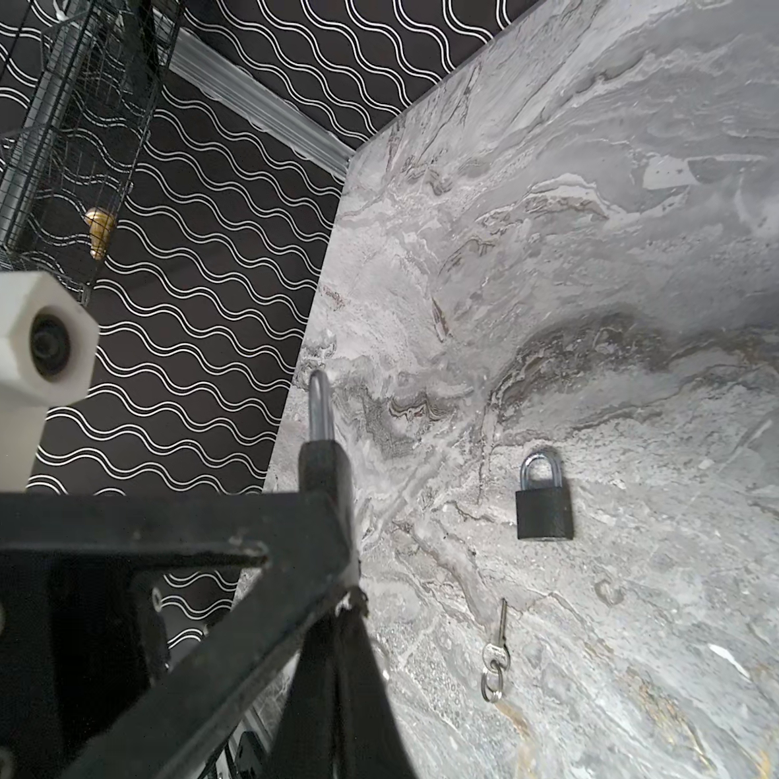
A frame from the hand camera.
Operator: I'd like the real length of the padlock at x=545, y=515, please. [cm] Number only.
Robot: 5.2
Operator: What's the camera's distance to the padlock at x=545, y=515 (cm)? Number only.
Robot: 26.1
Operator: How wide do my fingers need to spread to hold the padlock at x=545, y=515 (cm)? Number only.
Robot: 3.0
